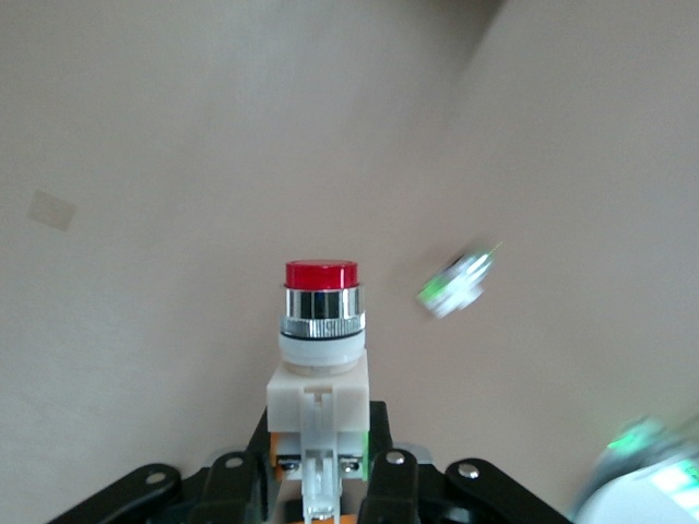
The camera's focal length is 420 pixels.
Input: what is distance of the red button to the camera
Output: 12.7 cm.
Input: Length of the red button?
Output: 2.2 cm.
